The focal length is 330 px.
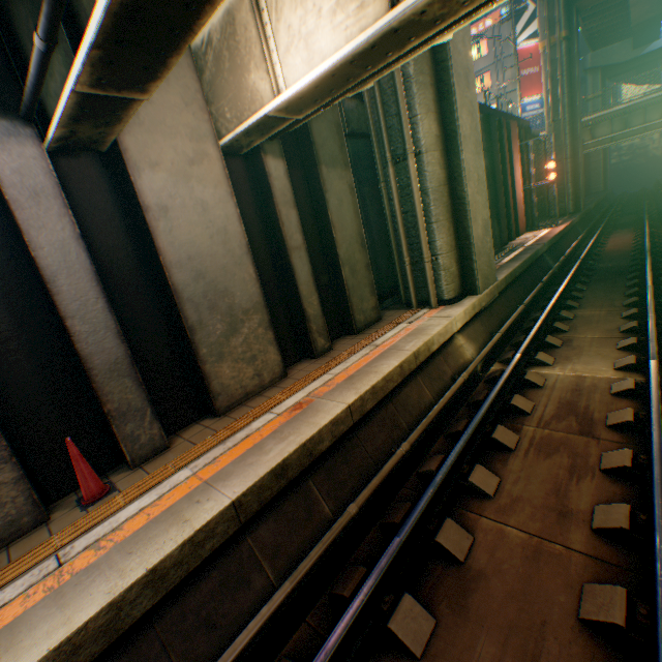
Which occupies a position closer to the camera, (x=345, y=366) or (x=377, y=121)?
(x=345, y=366)

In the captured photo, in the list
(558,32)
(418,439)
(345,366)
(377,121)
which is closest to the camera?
(418,439)

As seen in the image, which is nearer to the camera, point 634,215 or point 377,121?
point 377,121

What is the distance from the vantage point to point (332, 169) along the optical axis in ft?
24.1

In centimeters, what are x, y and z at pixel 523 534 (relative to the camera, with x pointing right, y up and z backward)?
(213, -224, -365)

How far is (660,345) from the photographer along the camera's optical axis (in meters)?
6.46

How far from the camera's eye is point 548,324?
338 inches

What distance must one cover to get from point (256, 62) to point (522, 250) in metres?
13.1

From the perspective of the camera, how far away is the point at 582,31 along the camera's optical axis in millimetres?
31656

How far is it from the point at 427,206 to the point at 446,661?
26.4ft

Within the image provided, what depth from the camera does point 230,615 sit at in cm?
323

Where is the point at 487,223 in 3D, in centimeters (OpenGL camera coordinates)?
(441, 301, -930)

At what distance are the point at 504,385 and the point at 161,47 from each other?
6.73 m

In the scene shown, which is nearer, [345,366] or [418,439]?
[418,439]

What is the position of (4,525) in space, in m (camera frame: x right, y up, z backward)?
(-3.54, -2.11, -3.59)

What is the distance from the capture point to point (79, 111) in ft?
11.2

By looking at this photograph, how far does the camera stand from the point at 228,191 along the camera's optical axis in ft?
18.1

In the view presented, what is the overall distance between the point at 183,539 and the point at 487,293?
888 centimetres

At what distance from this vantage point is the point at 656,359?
5602 mm

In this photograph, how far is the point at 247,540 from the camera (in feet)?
11.8

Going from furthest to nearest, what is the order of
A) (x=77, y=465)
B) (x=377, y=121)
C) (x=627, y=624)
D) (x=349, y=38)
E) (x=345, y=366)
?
(x=377, y=121) → (x=345, y=366) → (x=77, y=465) → (x=349, y=38) → (x=627, y=624)

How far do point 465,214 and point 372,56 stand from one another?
5527 millimetres

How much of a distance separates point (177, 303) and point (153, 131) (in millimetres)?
2424
